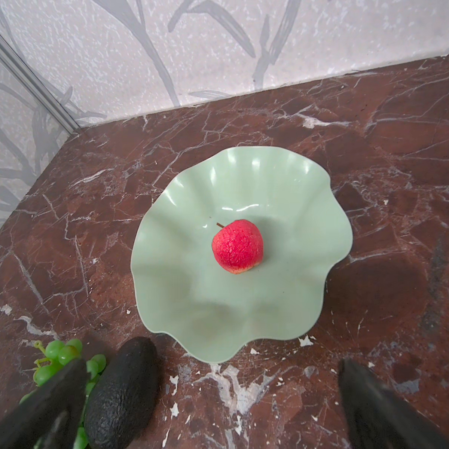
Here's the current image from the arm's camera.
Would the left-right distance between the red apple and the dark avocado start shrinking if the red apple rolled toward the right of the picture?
no
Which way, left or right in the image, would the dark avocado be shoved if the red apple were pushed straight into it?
left
